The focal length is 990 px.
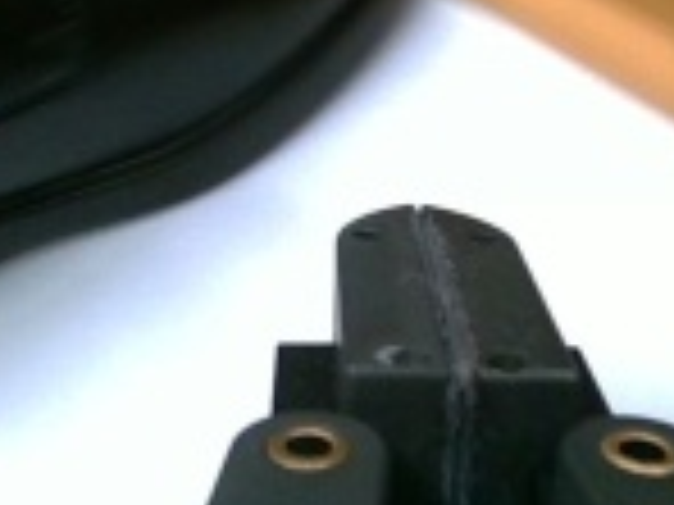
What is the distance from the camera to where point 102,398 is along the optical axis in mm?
232

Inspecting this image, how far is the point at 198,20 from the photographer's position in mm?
234

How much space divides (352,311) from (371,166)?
0.583 feet

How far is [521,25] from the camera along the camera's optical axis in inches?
11.31

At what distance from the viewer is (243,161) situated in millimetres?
264

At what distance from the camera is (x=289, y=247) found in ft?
0.825

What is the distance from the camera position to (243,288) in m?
0.246

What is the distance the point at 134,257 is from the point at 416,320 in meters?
0.178

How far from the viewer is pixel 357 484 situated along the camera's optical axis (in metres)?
0.069

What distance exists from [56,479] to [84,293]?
0.049m

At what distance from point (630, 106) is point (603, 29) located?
0.024 m

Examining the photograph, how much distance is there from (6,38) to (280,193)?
84 millimetres

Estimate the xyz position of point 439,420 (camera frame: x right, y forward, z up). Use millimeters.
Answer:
(8, 80, -13)

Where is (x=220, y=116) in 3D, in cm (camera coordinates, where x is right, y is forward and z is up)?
(-3.0, 25.0, 3.5)

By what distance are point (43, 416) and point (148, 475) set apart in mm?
31

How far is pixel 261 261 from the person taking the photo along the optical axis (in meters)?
0.250

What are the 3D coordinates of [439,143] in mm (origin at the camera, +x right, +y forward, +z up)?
(27, 266, 30)

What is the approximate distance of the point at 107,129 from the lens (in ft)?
0.762
